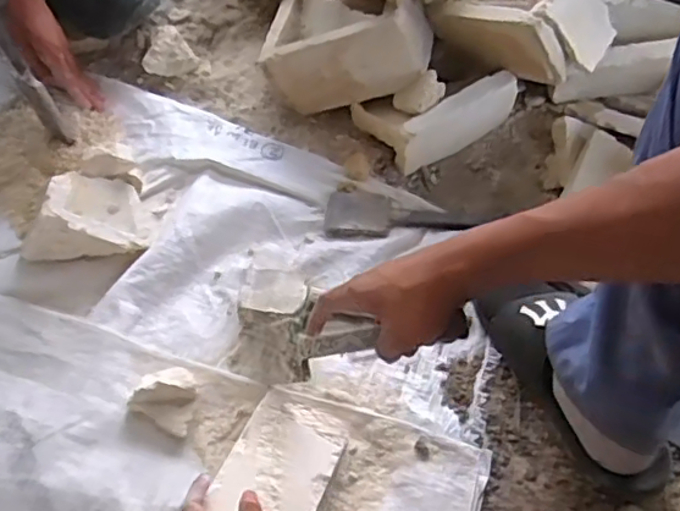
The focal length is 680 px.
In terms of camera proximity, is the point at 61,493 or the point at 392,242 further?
the point at 392,242

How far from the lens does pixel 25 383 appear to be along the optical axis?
2.462ft

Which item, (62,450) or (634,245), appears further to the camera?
(62,450)

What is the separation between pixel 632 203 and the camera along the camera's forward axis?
39.4cm

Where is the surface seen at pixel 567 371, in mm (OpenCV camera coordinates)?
(223, 113, 667)

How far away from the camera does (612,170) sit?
0.839m

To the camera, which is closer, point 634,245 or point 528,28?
point 634,245

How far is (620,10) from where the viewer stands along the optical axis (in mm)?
831

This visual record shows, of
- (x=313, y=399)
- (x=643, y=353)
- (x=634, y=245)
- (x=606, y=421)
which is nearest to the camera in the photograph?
(x=634, y=245)

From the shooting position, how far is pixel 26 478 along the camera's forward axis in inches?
27.27

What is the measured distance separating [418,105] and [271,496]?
0.496 meters

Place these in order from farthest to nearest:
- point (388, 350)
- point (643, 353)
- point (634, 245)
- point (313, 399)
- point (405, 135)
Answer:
point (405, 135)
point (313, 399)
point (643, 353)
point (388, 350)
point (634, 245)

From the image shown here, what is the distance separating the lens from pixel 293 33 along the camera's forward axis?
91.4 centimetres

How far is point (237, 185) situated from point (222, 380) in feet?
0.828

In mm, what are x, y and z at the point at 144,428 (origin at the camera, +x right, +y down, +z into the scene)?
(-210, 186, 736)

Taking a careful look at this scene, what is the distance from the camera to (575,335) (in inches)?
26.25

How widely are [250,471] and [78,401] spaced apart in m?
0.218

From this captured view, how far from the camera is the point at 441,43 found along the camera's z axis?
905 millimetres

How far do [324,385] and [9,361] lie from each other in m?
0.353

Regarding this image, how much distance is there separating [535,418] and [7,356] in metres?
0.585

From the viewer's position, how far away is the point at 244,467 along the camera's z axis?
0.649 metres

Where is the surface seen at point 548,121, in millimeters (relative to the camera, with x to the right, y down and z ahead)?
(282, -181, 920)

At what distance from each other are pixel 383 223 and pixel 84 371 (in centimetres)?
38.4
